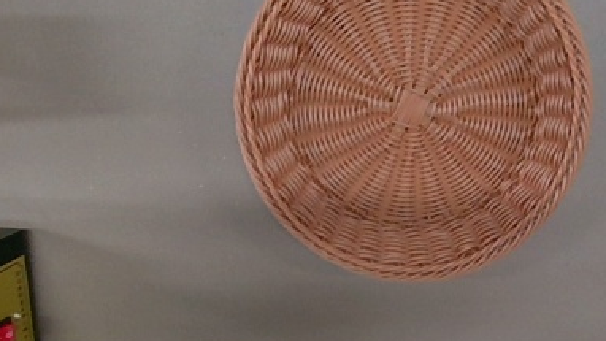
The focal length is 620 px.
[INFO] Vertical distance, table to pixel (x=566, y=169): 6.0 centimeters.
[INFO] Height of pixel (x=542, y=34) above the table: 4.1 centimeters.
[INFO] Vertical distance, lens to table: 57.0 centimeters.
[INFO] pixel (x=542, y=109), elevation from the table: 2.6 centimeters.
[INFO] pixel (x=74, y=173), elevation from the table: 0.0 centimeters.
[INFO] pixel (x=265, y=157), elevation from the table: 4.5 centimeters.
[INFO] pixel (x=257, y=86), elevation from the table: 4.6 centimeters.
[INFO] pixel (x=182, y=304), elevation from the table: 0.0 centimeters.
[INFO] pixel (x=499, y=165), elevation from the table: 1.6 centimeters.
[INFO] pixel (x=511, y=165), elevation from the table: 1.9 centimeters.
